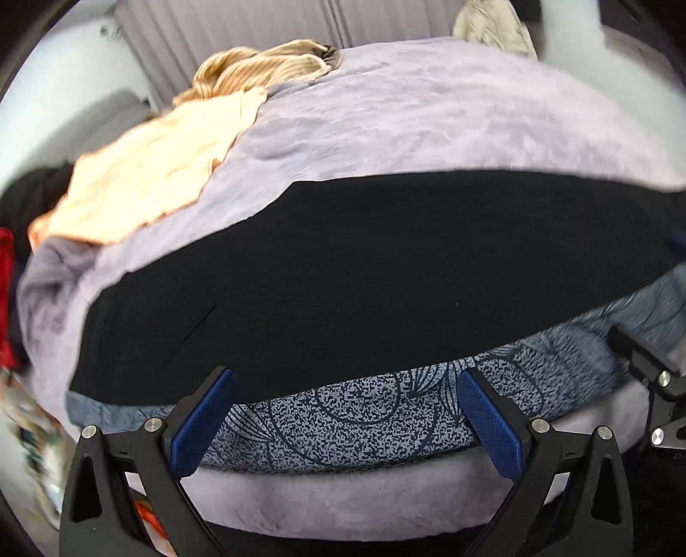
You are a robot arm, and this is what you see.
1. What's the depth to the point at (548, 300)?
4.4 in.
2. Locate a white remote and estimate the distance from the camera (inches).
I can't find the white remote in this picture.
3. What's the z-distance of the grey-blue patterned cloth @ (352, 420) from the camera?
4.4 in.
4. Distance between the point at (340, 466) and the point at (419, 80) please
22.7 in.
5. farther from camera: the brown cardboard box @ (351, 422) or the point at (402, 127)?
I don't see the brown cardboard box anywhere in the frame.
